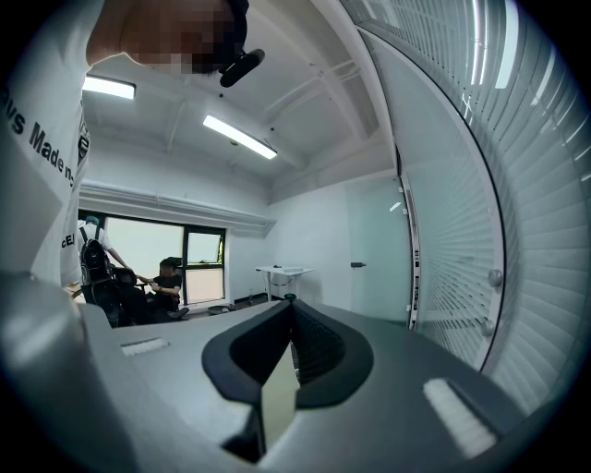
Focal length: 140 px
Camera distance of pixel x=268, y=227? -> 3.53 meters.
If I'm looking through this camera, how far away is pixel x=211, y=166? -> 2.48 meters.
Tell me the distance between the camera and pixel x=263, y=147. -> 1.82 meters.
If I drew a straight line from pixel x=308, y=177 to pixel x=289, y=127, how long would it be? -> 1.08 meters.
